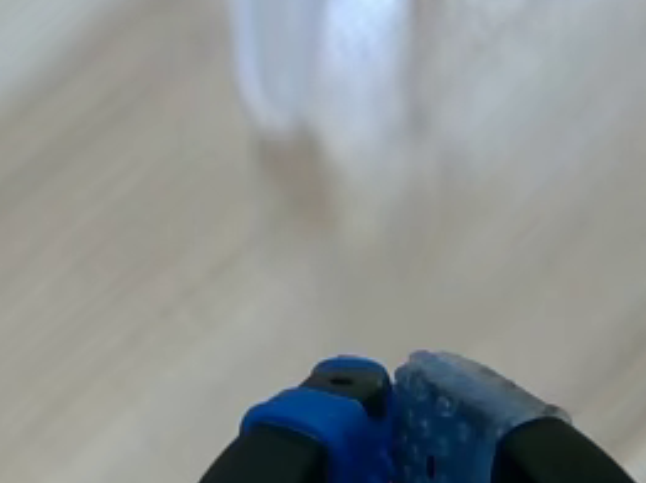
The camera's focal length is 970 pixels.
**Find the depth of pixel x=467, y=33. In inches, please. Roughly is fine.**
roughly 9 in

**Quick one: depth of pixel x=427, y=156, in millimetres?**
roughly 232 mm

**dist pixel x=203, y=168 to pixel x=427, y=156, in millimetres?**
roughly 54 mm

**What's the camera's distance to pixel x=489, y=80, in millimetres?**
roughly 236 mm

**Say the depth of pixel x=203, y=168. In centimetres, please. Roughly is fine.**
roughly 24 cm

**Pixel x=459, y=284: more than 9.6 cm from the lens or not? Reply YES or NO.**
YES

